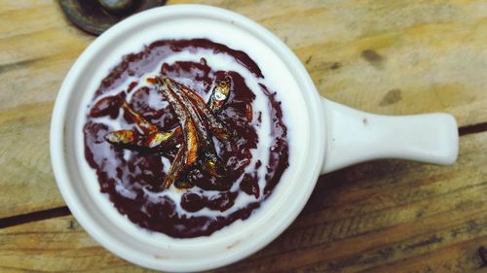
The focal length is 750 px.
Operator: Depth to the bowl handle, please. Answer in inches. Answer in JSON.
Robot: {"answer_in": 14.6}
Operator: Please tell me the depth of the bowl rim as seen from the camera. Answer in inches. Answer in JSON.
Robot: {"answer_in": 14.3}
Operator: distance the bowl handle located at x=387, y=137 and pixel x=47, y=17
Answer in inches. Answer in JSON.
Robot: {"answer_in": 8.3}
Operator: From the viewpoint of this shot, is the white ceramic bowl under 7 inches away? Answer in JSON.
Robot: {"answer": false}
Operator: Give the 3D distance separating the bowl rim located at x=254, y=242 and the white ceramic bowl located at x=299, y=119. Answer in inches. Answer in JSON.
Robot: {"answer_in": 2.6}
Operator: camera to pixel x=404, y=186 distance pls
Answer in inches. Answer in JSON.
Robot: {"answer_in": 17.0}
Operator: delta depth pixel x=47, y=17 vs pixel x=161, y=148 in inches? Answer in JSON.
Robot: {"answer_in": 2.7}
